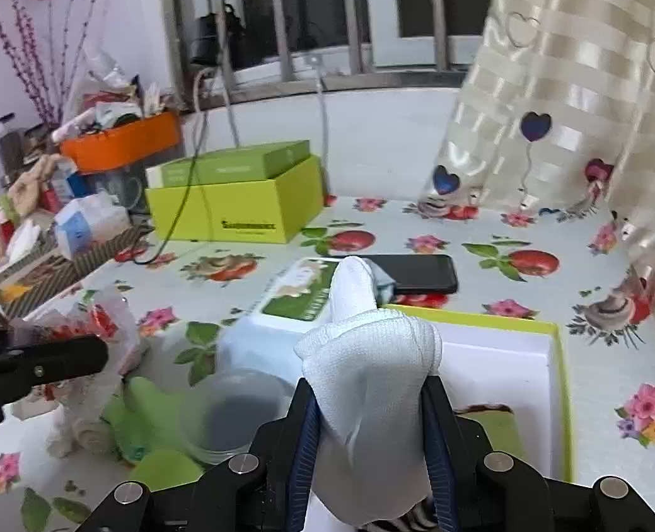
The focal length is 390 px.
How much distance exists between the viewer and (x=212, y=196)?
56.1 cm

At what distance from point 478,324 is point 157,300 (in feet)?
1.239

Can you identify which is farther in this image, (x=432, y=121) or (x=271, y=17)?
(x=271, y=17)

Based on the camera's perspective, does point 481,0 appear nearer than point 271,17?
Yes

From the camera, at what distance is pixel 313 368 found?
107mm

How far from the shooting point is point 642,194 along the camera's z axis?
417 mm

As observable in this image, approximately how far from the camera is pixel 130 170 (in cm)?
72.7

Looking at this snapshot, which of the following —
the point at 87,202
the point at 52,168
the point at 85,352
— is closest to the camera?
the point at 85,352

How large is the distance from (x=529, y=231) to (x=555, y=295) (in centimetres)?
17.2

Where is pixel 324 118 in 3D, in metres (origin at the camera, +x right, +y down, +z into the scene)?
(-0.009, -0.254, 0.638)

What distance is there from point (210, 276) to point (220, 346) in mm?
227

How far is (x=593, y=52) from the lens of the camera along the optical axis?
336 millimetres

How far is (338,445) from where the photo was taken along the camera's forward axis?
0.106 m

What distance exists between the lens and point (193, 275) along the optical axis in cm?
50.7

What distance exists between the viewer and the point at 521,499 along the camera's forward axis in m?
0.058

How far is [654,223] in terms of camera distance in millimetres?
426

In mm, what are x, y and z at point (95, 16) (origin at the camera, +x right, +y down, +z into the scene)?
(-620, -653, 720)

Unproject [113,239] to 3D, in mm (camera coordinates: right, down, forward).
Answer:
(-383, -51, 617)

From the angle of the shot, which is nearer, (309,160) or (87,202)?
(309,160)

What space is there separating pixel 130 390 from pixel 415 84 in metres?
0.552

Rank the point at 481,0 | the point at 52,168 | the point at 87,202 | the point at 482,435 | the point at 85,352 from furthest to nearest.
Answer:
the point at 52,168 → the point at 87,202 → the point at 481,0 → the point at 85,352 → the point at 482,435

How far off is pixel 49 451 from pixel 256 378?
21.9 centimetres

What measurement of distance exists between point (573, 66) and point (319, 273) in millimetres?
396
